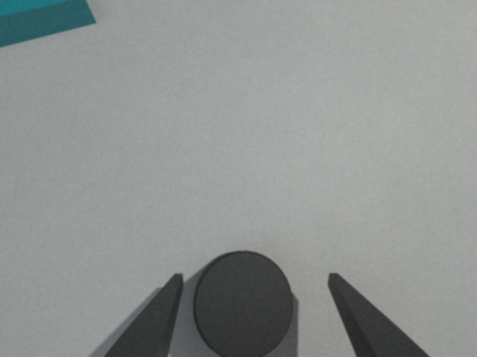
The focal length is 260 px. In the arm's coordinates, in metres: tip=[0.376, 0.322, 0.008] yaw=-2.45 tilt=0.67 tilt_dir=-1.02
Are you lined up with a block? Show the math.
Block: at (40, 18)
Going straight down, the gripper lands at: (248, 275)
Offset right in the image ~ -0.127 m
Offset up in the image ~ 0.146 m
Image right, in the arm's axes = (cos(yaw), sin(yaw)) = (cos(-2.45), sin(-2.45)) = (-0.770, -0.638)
Image up, in the arm's axes = (-sin(yaw), cos(yaw)) = (0.638, -0.770)
Move = offset right * image right + offset up * image up = -0.127 * (-0.770, -0.638) + 0.146 * (0.638, -0.770) = (0.191, -0.031) m
Target = tip + move = (0.376, 0.322) + (0.191, -0.031) = (0.567, 0.291) m
Length of the move = sqrt(0.191**2 + (-0.031)**2) = 0.193 m
Lined up (within 0.02 m)? 0.193 >= 0.02, so no
